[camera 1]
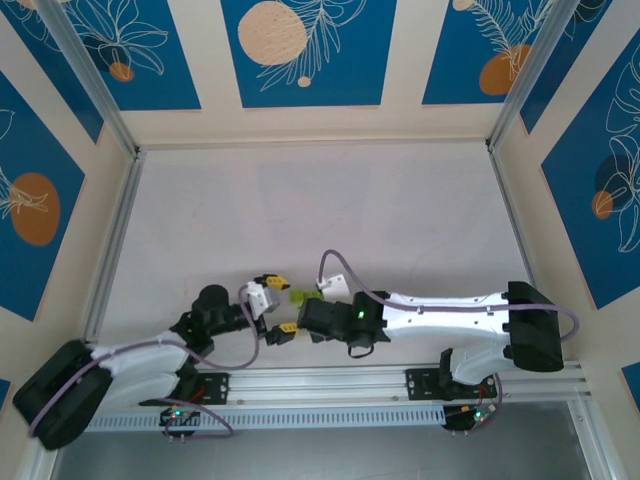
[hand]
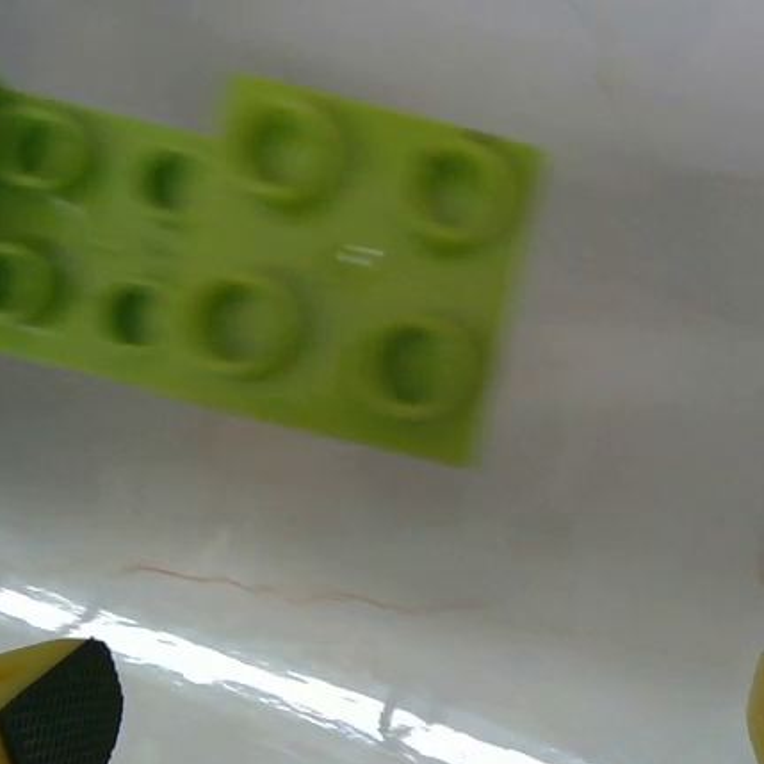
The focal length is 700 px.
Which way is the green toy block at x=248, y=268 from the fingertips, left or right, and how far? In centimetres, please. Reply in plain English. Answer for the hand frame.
Lining my fingers up with the green toy block at x=248, y=268 takes a sideways move of 2.2cm to the left.
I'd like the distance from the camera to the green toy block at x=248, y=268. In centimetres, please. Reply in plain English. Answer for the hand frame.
The camera sees the green toy block at x=248, y=268 at a depth of 8.2cm.
